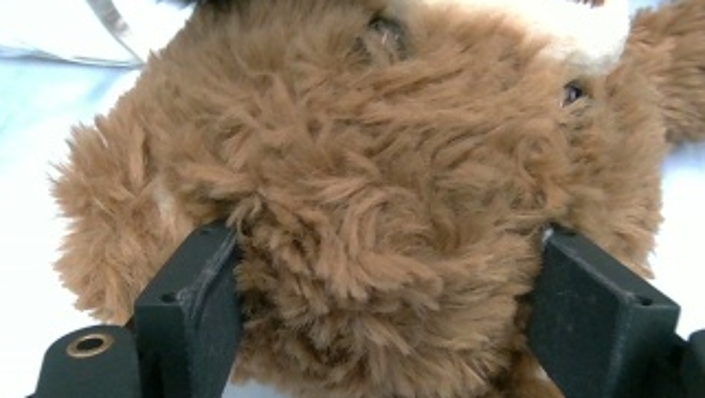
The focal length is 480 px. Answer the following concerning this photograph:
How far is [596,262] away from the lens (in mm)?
77

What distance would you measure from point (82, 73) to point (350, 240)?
0.235 metres

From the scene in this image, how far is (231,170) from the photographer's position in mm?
87

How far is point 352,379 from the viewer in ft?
0.287

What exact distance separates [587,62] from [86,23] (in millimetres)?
248

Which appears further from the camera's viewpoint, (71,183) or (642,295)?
(71,183)

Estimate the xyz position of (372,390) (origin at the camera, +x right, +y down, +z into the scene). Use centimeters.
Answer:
(0.4, 3.6, 8.7)

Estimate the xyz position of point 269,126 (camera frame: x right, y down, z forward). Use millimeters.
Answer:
(-15, -13, 86)

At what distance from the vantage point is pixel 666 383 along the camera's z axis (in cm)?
6.4

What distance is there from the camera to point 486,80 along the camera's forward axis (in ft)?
0.280

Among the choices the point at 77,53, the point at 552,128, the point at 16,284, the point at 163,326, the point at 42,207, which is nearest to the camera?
the point at 163,326

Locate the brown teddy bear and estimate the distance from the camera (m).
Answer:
(389, 205), 0.081 m

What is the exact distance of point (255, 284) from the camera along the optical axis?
0.086 meters

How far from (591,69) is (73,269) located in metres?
0.111

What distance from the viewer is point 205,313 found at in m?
0.070

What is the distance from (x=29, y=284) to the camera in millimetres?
181

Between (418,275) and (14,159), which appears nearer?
(418,275)

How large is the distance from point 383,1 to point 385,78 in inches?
0.64
